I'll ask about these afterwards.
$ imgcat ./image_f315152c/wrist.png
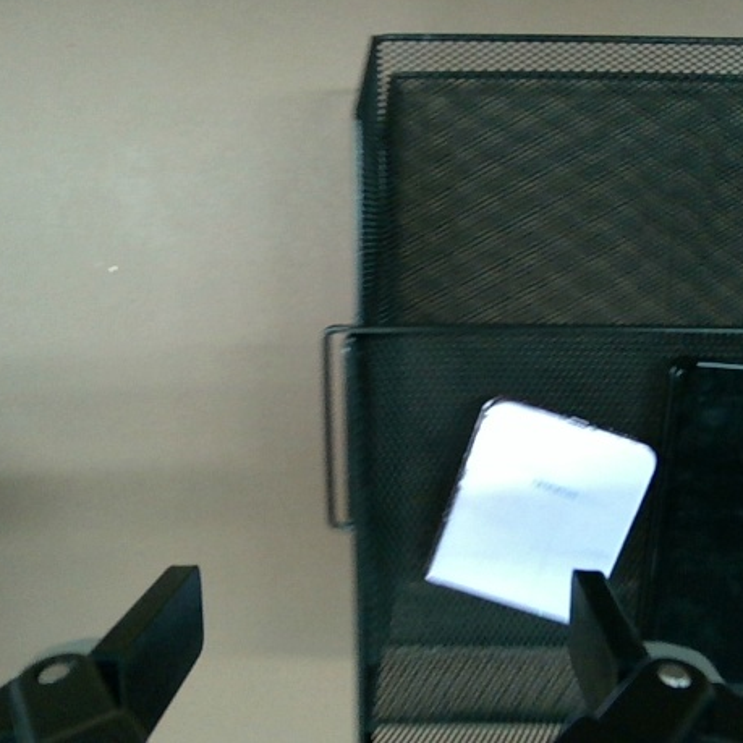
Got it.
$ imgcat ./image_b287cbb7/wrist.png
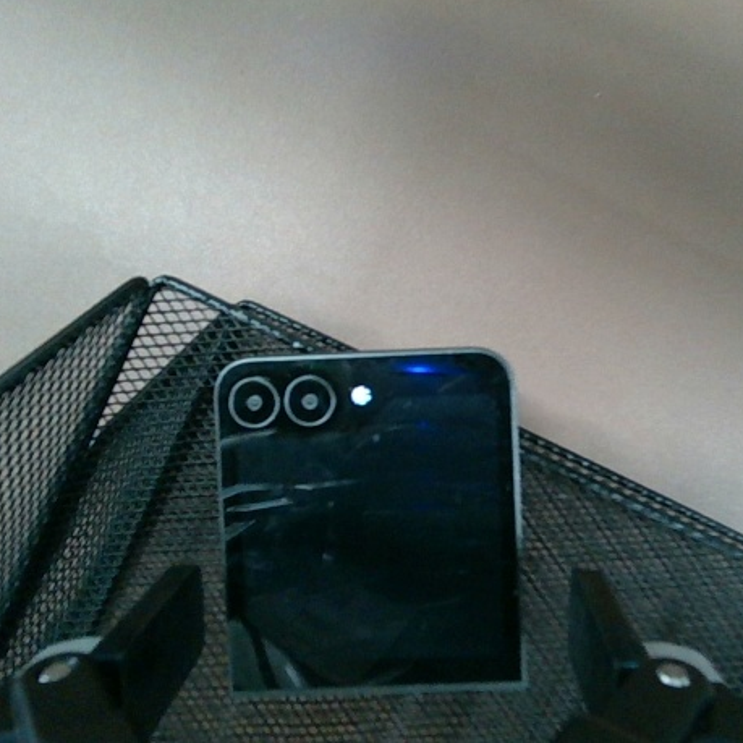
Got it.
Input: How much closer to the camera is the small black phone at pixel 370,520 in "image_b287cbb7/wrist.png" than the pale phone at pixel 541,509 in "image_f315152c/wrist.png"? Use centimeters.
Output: 11.3
